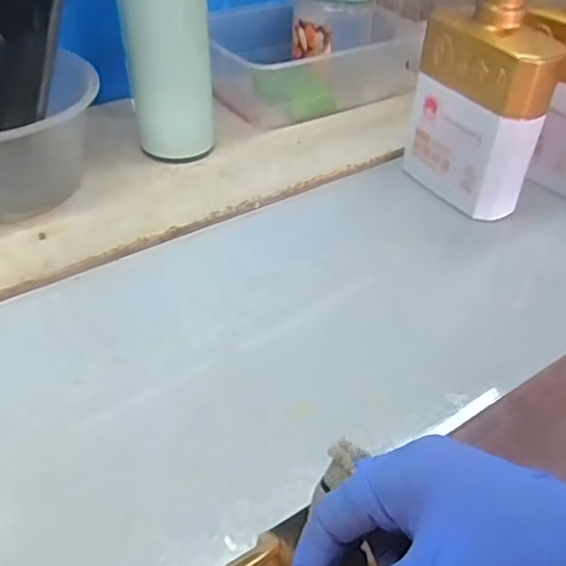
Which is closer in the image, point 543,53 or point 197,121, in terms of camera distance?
point 543,53

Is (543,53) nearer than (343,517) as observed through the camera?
No

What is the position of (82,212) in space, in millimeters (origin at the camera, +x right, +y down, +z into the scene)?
(-150, -52, 478)

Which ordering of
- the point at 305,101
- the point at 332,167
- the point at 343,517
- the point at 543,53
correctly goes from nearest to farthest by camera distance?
1. the point at 343,517
2. the point at 543,53
3. the point at 332,167
4. the point at 305,101

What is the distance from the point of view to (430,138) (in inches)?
20.36

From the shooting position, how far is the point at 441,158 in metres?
0.513

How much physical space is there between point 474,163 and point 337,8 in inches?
9.27

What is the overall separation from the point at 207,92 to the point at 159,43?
0.053 meters

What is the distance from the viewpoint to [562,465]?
0.457m

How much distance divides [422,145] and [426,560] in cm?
40.5

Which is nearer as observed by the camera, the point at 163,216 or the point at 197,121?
the point at 163,216

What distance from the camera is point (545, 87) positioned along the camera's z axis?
44.5 cm

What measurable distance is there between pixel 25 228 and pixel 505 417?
15.75 inches

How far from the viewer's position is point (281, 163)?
0.552 meters

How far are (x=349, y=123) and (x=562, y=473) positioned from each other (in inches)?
14.48

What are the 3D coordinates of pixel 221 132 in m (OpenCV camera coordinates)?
(-0.056, -0.139, 0.588)

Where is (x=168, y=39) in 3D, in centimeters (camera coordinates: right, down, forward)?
(-8.7, -18.5, 49.1)

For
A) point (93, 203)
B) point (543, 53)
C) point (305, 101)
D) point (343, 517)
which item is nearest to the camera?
point (343, 517)

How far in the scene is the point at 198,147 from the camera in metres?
0.551

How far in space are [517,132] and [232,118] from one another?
27.0 cm

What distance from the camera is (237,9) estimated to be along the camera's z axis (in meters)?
0.639

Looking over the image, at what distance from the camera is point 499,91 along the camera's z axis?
1.454ft

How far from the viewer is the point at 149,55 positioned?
1.637 ft
